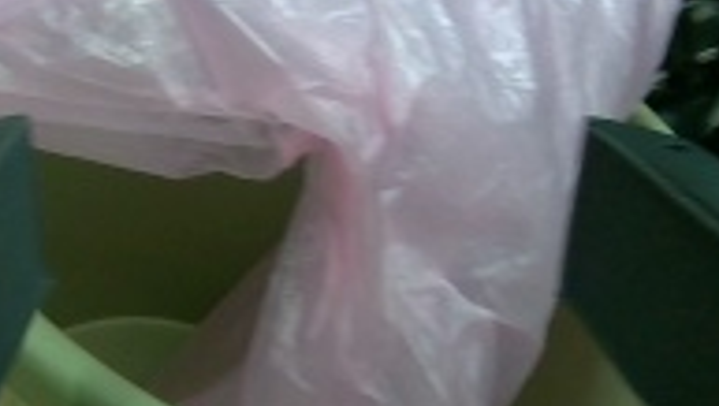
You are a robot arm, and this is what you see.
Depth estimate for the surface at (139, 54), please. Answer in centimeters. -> 13.5 centimeters
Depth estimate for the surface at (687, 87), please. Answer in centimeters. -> 38.2 centimeters
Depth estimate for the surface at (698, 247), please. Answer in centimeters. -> 8.3 centimeters
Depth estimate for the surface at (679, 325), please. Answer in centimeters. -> 8.6 centimeters
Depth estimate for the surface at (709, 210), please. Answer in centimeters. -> 8.3 centimeters
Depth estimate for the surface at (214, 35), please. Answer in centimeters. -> 13.4 centimeters
